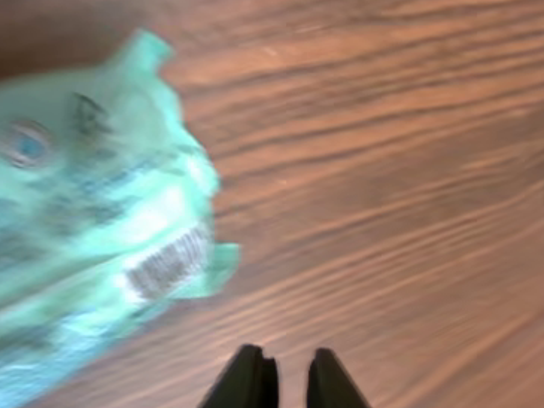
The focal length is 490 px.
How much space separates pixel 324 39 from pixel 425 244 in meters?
0.096

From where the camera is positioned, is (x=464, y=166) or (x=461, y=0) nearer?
(x=461, y=0)

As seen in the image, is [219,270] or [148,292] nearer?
[148,292]

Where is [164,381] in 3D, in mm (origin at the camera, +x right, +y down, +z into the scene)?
(-38, 63, 173)

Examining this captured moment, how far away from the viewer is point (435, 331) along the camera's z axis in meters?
0.220

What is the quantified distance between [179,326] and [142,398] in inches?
1.15

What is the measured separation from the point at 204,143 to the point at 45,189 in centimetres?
5.3

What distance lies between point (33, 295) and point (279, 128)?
88mm

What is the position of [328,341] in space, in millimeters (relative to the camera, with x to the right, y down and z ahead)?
(23, 56, 197)

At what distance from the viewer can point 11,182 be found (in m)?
0.111

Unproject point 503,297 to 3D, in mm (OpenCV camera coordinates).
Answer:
(113, 46, 233)

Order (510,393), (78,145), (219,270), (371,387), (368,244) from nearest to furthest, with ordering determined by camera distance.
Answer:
(78,145) < (219,270) < (368,244) < (371,387) < (510,393)

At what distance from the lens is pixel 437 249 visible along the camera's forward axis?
0.206m

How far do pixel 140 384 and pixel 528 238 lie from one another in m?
0.184

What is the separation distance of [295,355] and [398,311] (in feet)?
0.163

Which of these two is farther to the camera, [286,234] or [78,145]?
[286,234]

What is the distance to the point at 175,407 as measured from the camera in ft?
0.582

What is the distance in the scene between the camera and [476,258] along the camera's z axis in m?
0.217

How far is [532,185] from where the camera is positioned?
0.714 ft

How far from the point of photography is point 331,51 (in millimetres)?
160

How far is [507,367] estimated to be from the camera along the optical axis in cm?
25.0

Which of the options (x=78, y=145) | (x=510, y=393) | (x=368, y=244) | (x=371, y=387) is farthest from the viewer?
(x=510, y=393)

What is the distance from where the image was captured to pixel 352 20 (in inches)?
6.29
